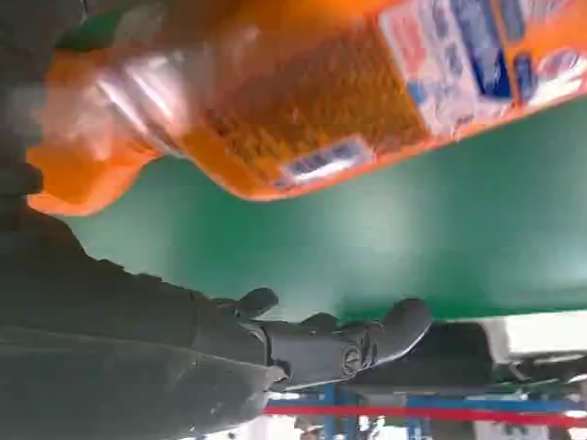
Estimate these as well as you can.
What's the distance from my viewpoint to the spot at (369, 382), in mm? 703 mm
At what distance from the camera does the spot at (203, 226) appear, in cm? 35.7 cm
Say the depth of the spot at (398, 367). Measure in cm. 68.1 cm
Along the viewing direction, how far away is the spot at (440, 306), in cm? 55.3 cm
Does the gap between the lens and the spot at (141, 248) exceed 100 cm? no
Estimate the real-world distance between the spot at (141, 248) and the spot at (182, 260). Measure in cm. 4.5 cm
